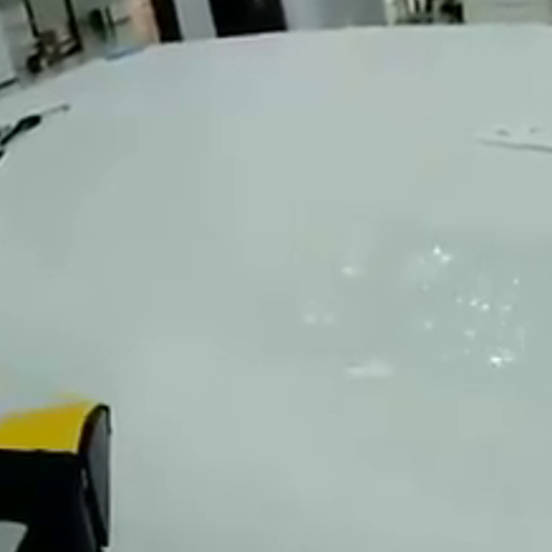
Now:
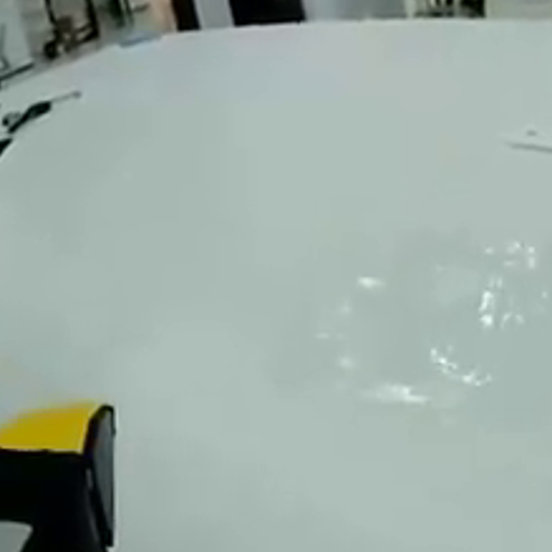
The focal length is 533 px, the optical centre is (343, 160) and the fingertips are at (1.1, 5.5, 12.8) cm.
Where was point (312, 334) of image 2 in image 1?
[298, 333]
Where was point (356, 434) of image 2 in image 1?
[348, 424]
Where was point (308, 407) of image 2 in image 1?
[301, 399]
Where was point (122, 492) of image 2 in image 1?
[118, 491]
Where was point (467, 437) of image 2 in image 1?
[455, 430]
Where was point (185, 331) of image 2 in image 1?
[180, 328]
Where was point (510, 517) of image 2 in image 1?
[498, 499]
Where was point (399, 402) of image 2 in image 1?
[386, 396]
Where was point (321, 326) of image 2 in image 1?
[307, 323]
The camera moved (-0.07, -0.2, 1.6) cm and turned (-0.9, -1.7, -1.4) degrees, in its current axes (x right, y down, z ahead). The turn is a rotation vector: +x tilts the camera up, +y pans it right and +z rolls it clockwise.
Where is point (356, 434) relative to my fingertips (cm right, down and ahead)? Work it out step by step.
In image 1: (348, 424)
Lens distortion: too large to triangulate
Estimated depth: about 24.8 cm
Right of the camera: about 0.7 cm
Down from the camera: about 14.1 cm
Offset = (right, down, depth) - fingertips = (0.7, 14.1, 24.8) - (1.1, 5.5, 12.8) = (-0.4, 8.6, 12.0) cm
Is that point where the fingertips would close? no
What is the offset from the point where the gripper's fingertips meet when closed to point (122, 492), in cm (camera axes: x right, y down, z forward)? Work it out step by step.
In image 1: (118, 491)
Lens distortion: too large to triangulate
Estimated depth: about 22.3 cm
Right of the camera: about -11.6 cm
Down from the camera: about 17.5 cm
Offset = (right, down, depth) - fingertips = (-11.6, 17.5, 22.3) - (1.1, 5.5, 12.8) = (-12.7, 12.0, 9.5) cm
Is that point where the fingertips would close? no
